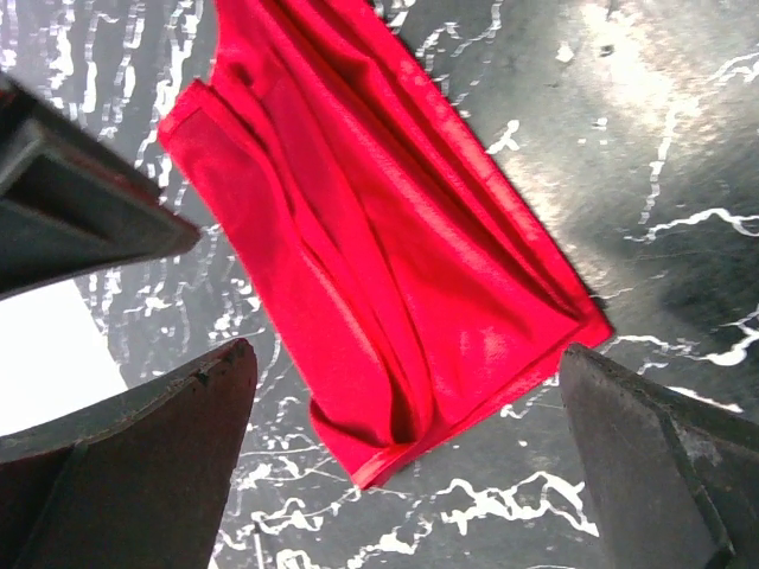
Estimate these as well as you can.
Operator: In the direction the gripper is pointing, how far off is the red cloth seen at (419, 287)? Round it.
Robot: Estimated 0.06 meters.
